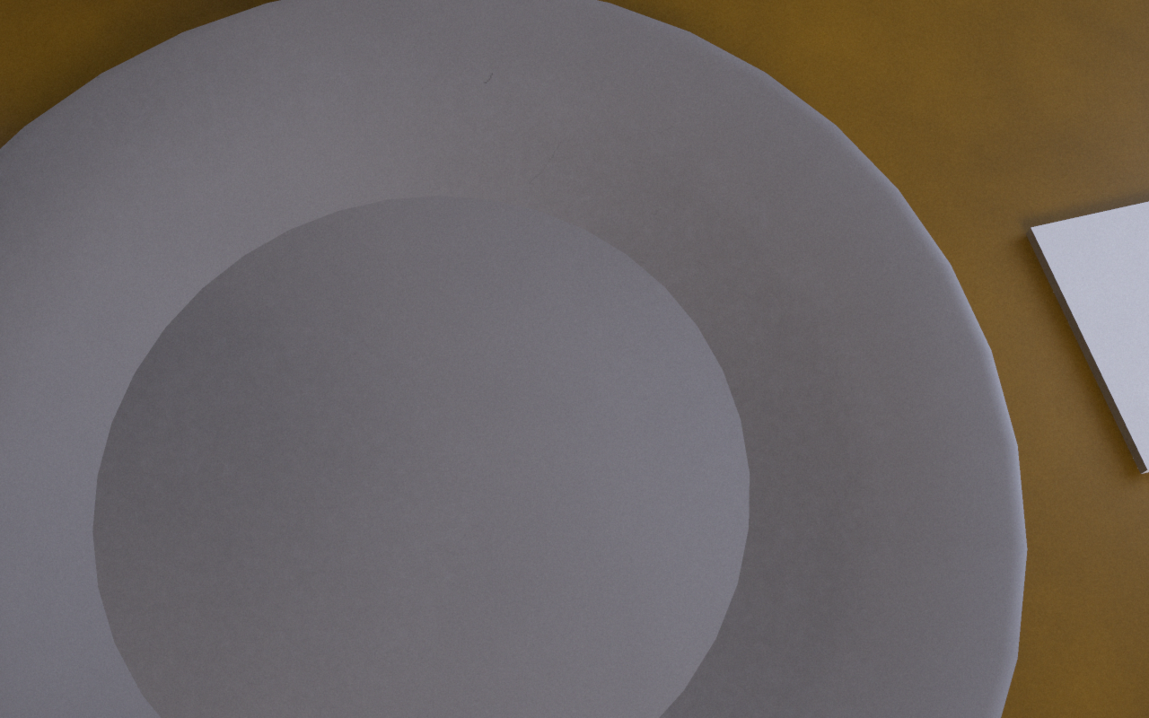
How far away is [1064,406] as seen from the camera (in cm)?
25.0

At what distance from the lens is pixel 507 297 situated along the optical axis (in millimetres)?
255

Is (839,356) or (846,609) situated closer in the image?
(846,609)

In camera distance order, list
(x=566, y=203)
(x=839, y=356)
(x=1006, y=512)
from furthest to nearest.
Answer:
1. (x=566, y=203)
2. (x=839, y=356)
3. (x=1006, y=512)

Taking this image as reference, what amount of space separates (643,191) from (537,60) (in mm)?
44

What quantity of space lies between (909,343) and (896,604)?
0.058 m

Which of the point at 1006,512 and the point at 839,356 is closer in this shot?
the point at 1006,512

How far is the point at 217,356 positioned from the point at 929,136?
7.46 inches

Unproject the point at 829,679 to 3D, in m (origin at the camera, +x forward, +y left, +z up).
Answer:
(0.213, -0.051, -0.065)

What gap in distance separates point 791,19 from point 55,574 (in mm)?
232

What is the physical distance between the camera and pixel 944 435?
0.227 m

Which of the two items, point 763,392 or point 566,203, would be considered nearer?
point 763,392

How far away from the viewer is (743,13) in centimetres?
29.6

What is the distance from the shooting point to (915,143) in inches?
10.98

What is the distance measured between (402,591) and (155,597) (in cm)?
5.3

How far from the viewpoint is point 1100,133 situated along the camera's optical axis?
28.1cm

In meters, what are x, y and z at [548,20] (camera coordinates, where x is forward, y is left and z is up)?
(0.269, 0.007, 0.086)

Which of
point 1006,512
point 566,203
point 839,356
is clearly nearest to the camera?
point 1006,512

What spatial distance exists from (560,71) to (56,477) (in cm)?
15.2

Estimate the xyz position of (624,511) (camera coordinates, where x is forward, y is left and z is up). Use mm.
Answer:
(234, -11, -34)

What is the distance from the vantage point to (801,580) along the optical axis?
0.225 m

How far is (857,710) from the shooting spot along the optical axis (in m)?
0.208

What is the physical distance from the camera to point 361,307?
25.4 centimetres
